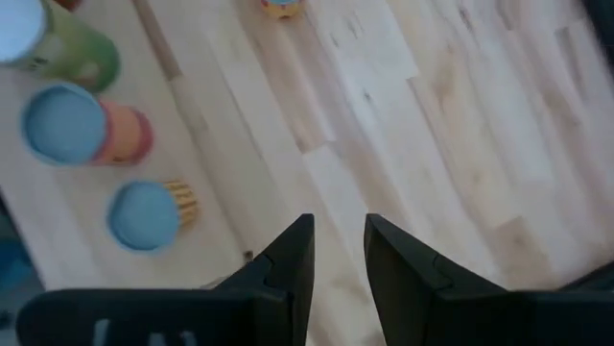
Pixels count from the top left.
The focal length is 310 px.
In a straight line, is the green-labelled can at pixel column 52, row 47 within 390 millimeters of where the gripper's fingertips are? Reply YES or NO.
YES
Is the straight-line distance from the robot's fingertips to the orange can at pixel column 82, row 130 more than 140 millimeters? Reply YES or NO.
YES
